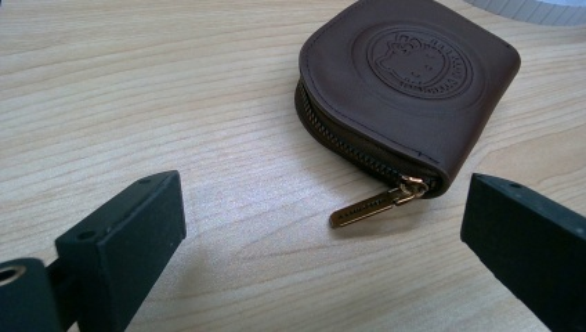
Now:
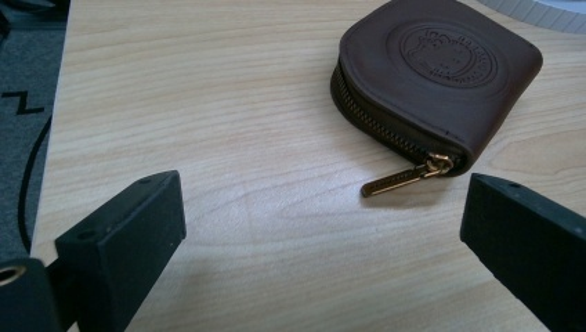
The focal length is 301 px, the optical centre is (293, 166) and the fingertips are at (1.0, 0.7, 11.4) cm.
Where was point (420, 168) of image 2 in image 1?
[394, 191]
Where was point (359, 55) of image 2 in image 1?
[321, 67]
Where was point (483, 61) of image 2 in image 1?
[457, 67]
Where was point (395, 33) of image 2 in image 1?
[362, 39]
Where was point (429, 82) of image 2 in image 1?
[399, 94]
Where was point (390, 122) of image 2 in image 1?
[358, 142]
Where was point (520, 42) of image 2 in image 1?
[496, 42]
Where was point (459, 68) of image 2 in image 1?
[432, 76]
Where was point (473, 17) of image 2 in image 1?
[445, 15]
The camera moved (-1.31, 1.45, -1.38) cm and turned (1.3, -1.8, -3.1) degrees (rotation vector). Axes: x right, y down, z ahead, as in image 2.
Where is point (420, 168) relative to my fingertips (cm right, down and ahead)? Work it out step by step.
In image 1: (394, 191)
Lens distortion: small
Without the rotation = (394, 191) rotated by (-1.3, 1.8, 3.1) degrees = (403, 204)
Parallax in y = 204 - 168 = 36 px
Pixels from centre = 204 - 166 = 38 px
Depth = (focal length · move down - pixels from centre · move ahead) / parallax = (301 · 1.45 - 38 · (-1.38)) / 36 = (436.45 - (-52.44)) / 36 = 488.89 / 36 = 13.6 cm
Right of the camera = (x - centre x) · depth / focal length = (420 - 293) · 13.6 / 301 = 5.7 cm
Down from the camera = (y - centre y) · depth / focal length = (168 - 166) · 13.6 / 301 = 0.1 cm
From the fingertips = (right, down, depth) - fingertips = (5.7, 0.1, 13.6) - (1.0, 0.7, 11.4) = (4.7, -0.6, 2.2) cm
Would closing now pinch that exact spot? no
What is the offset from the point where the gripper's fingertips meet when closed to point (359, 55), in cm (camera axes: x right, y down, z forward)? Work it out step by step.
In image 1: (321, 67)
Lens distortion: small
Without the rotation = (321, 67) rotated by (-1.3, 1.8, 3.1) degrees = (335, 76)
Parallax in x = 335 - 359 = -24 px
Pixels from centre = 335 - 293 = 42 px
Depth = (focal length · move right - pixels from centre · move ahead) / parallax = (301 · (-1.31) - 42 · (-1.38)) / (-24) = (-394.31 - (-57.96)) / (-24) = -336.35 / (-24) = 14.0 cm
Right of the camera = (x - centre x) · depth / focal length = (359 - 293) · 14.0 / 301 = 3.1 cm
Down from the camera = (y - centre y) · depth / focal length = (55 - 166) · 14.0 / 301 = -5.2 cm
From the fingertips = (right, down, depth) - fingertips = (3.1, -5.2, 14.0) - (1.0, 0.7, 11.4) = (2.1, -5.9, 2.6) cm
Would closing now pinch that exact spot? no
